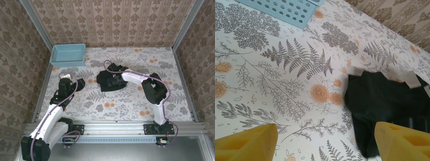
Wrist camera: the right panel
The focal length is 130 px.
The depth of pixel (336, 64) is 33 cm.
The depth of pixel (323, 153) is 23 cm.
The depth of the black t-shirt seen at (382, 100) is 26 cm.
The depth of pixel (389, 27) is 57 cm.
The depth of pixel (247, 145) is 6 cm.
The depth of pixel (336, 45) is 36 cm.
